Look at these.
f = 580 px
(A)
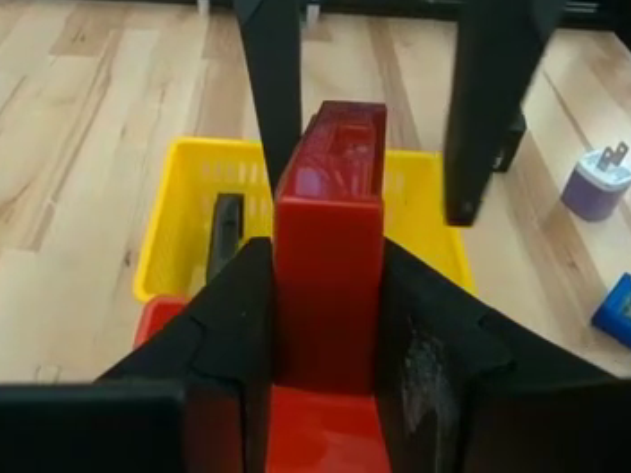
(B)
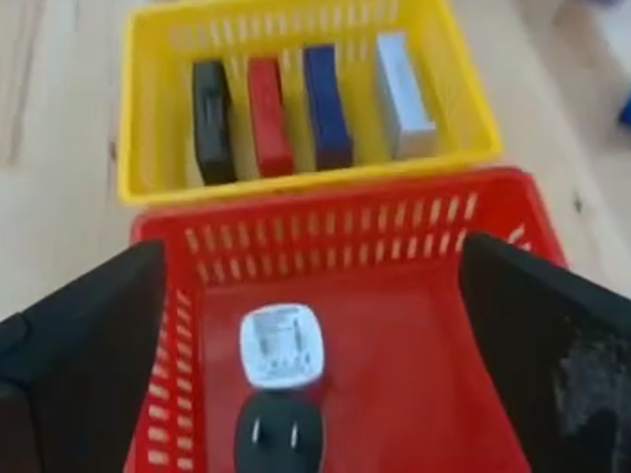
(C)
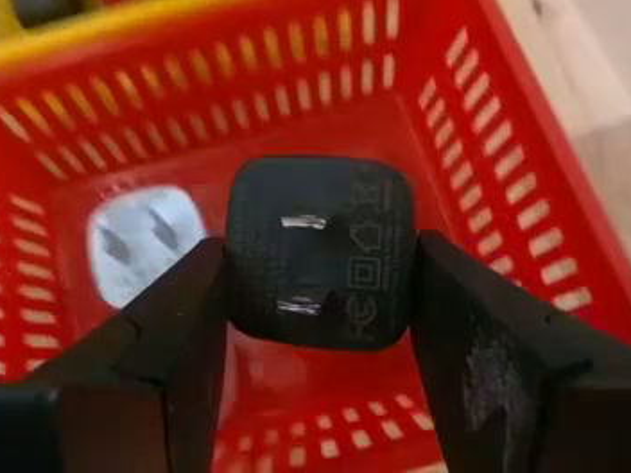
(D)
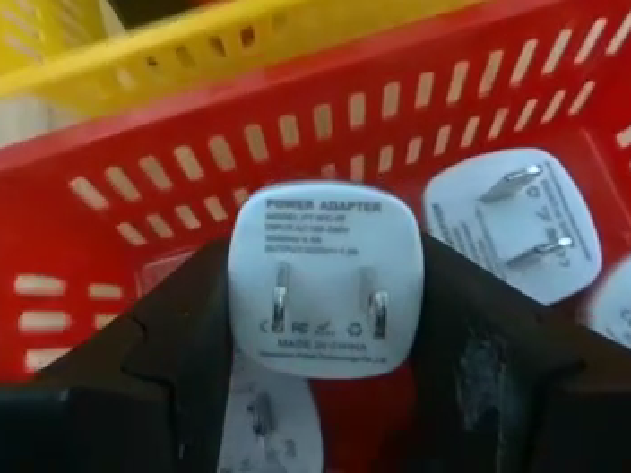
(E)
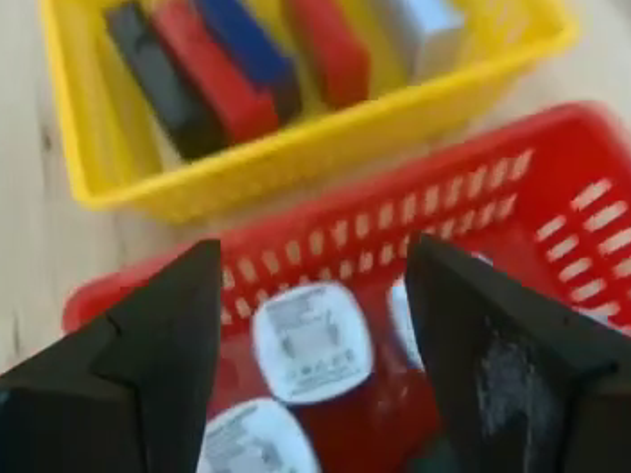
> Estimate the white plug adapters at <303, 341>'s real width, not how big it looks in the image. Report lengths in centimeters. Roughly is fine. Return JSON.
{"answer_cm": 3}
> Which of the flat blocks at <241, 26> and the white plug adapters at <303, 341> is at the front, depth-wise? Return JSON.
{"answer": "white plug adapters"}
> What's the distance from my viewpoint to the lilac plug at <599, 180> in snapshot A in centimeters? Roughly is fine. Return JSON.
{"answer_cm": 36}
